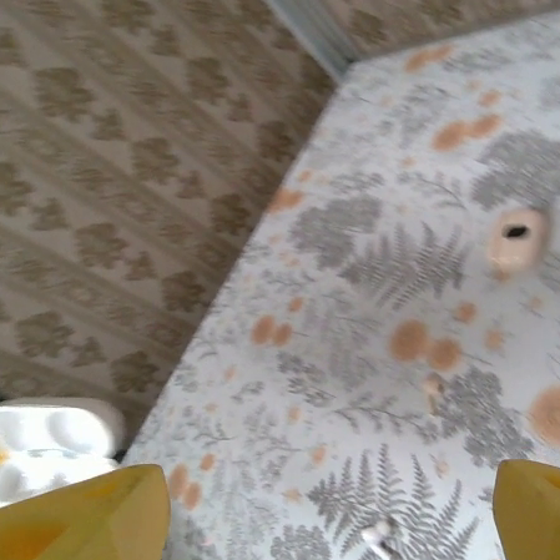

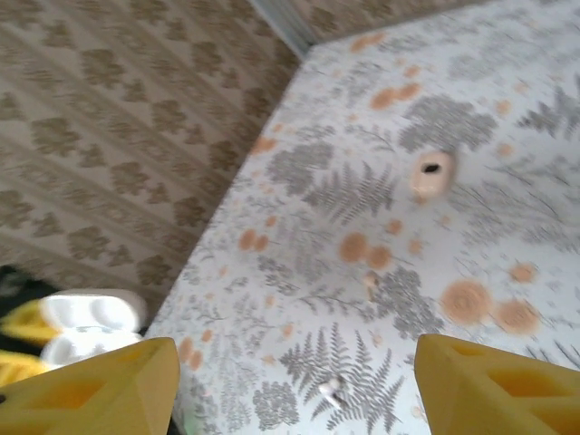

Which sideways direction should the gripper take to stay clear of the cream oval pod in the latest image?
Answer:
left
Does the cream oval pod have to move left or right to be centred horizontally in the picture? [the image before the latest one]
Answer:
left
